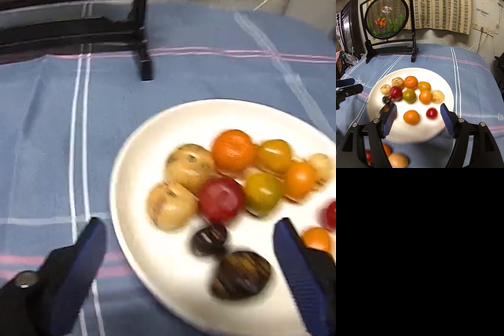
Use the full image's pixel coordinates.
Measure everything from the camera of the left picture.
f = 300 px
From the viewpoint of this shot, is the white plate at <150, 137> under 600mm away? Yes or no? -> yes
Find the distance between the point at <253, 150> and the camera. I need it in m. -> approximately 0.271m
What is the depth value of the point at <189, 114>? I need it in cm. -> approximately 30.8cm
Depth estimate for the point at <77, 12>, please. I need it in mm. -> approximately 496mm
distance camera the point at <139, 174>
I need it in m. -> approximately 0.262m
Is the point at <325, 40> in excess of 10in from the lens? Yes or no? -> yes
